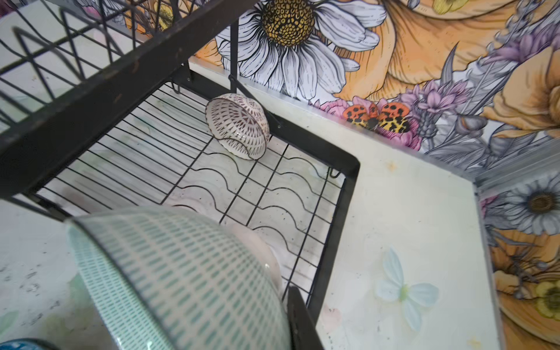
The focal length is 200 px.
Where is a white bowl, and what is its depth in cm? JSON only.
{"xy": [239, 127], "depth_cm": 36.5}
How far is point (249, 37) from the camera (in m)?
0.42
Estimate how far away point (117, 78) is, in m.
0.09
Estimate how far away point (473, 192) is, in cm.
44.6
